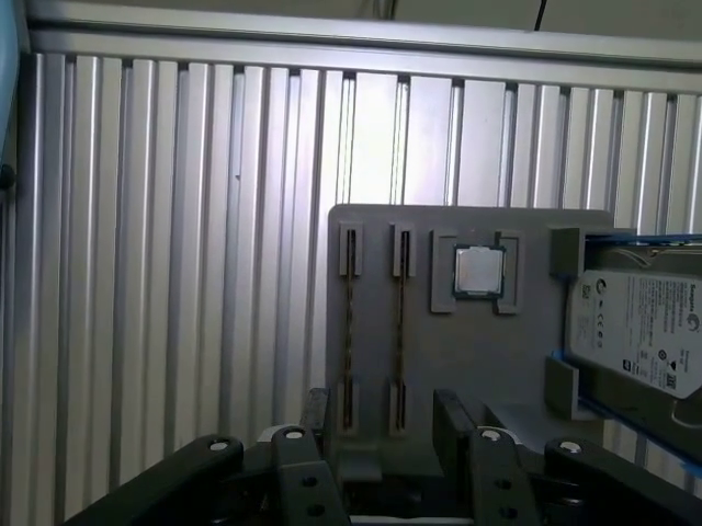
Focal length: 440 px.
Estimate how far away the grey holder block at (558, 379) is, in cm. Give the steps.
Physical span ≈ 4.6 cm
Edges: (548, 356), (576, 419)
Span in the image = √((576 − 548)² + (419 − 356)²) = 69 px
Distance from the camera = focal length × physical span ÷ span in the image = 440 × 4.6 ÷ 69 = 29.3 cm
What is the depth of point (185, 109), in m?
0.30
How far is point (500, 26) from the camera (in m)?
0.31
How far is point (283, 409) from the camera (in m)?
0.31
